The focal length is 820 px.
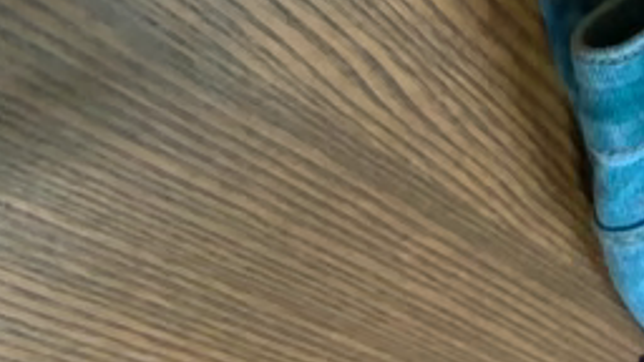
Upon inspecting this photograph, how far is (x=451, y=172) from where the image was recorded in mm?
229

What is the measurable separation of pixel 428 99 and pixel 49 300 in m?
0.104

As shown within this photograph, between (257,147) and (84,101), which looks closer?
(84,101)

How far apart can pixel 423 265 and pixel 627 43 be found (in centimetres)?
8.4

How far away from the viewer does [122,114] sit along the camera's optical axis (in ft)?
0.554

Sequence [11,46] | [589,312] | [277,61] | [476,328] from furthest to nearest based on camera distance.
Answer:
[589,312] > [476,328] > [277,61] > [11,46]

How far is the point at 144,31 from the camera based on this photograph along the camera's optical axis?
16.1cm

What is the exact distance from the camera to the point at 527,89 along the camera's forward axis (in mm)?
227

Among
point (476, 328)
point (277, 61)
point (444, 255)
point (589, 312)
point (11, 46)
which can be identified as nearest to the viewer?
point (11, 46)

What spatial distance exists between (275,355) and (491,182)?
78 mm

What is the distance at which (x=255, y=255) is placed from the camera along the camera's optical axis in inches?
8.21

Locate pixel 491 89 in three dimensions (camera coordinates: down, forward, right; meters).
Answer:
(-0.025, 0.220, 0.044)

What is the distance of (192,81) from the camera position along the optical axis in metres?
0.173

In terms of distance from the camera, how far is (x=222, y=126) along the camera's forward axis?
0.183m

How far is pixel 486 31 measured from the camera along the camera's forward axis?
208 mm

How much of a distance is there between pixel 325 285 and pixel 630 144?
0.297 feet

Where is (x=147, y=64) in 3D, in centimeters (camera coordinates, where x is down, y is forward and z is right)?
(-2.4, 16.6, -3.6)

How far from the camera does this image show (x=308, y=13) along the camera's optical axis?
179mm

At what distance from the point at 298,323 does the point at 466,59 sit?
8.4 centimetres

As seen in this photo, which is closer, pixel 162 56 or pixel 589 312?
pixel 162 56

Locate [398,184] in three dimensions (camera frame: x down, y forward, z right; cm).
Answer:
(0.0, 22.1, 2.0)

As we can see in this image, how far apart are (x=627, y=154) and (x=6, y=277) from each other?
0.538ft
